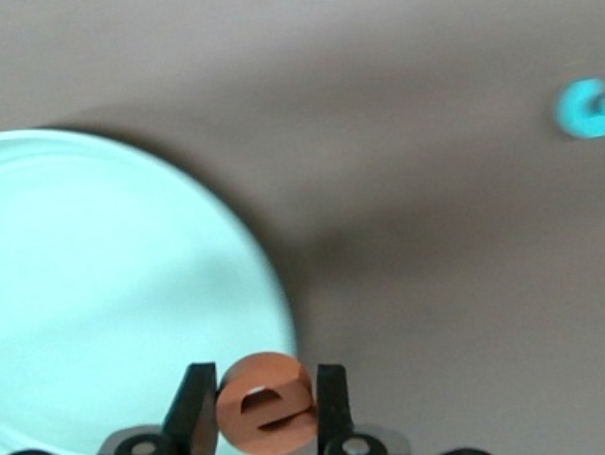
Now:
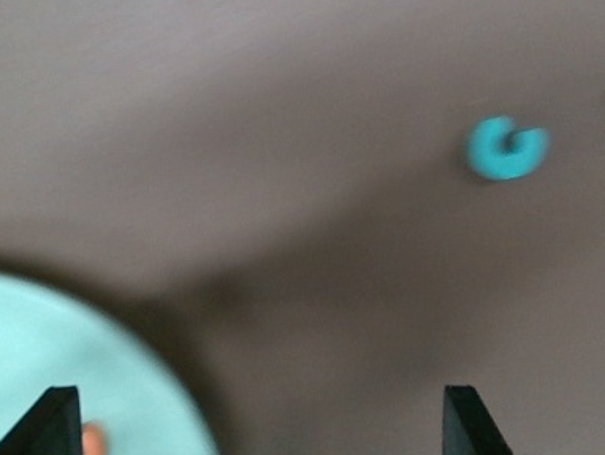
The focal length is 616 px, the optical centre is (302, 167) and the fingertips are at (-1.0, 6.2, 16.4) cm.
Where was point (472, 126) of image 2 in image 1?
[567, 84]
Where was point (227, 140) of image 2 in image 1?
[346, 62]
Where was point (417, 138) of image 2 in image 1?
[514, 87]
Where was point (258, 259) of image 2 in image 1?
[353, 176]
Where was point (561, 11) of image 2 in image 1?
out of view
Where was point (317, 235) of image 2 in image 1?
[408, 160]
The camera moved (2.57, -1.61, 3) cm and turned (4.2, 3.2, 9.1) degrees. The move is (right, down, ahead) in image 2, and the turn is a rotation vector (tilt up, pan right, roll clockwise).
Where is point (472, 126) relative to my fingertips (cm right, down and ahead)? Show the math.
In image 1: (567, 84)
Lens distortion: small
Corrected for the turn = (567, 84) rotated by (-4.2, -3.2, -9.1) degrees = (513, 94)
Disparity in x = 513 - 472 = 41 px
Pixels from centre = 513 - 302 = 211 px
Depth = (focal length * move right - pixels from centre * move ahead) / disparity = (616 * 2.57 - 211 * 3) / 41 = (1583.12 - 633) / 41 = 950.12 / 41 = 23.2 cm
Right of the camera = (x - centre x) * depth / focal length = (472 - 302) * 23.2 / 616 = 6.4 cm
Down from the camera = (y - centre y) * depth / focal length = (126 - 167) * 23.2 / 616 = -1.5 cm
From the fingertips = (right, down, depth) - fingertips = (6.4, -1.5, 23.2) - (-1.0, 6.2, 16.4) = (7.4, -7.7, 6.8) cm
Between the fingers? no
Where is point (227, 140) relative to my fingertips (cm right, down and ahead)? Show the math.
In image 1: (346, 62)
Lens distortion: small
Corrected for the turn = (346, 62) rotated by (-4.2, -3.2, -9.1) degrees = (298, 105)
Disparity in x = 298 - 227 = 71 px
Pixels from centre = 298 - 302 = -4 px
Depth = (focal length * move right - pixels from centre * move ahead) / disparity = (616 * 2.57 - (-4) * 3) / 71 = (1583.12 - (-12)) / 71 = 1595.12 / 71 = 22.5 cm
Right of the camera = (x - centre x) * depth / focal length = (227 - 302) * 22.5 / 616 = -2.7 cm
Down from the camera = (y - centre y) * depth / focal length = (140 - 167) * 22.5 / 616 = -1.0 cm
From the fingertips = (right, down, depth) - fingertips = (-2.7, -1.0, 22.5) - (-1.0, 6.2, 16.4) = (-1.7, -7.2, 6.1) cm
Between the fingers? no
